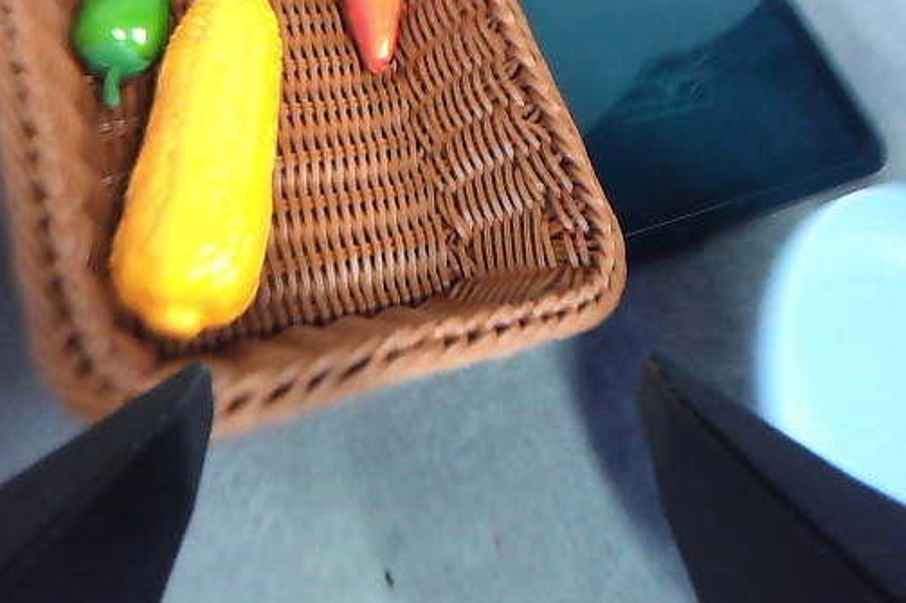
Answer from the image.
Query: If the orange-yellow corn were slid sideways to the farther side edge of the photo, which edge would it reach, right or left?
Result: right
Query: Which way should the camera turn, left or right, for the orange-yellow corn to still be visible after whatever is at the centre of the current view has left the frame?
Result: left
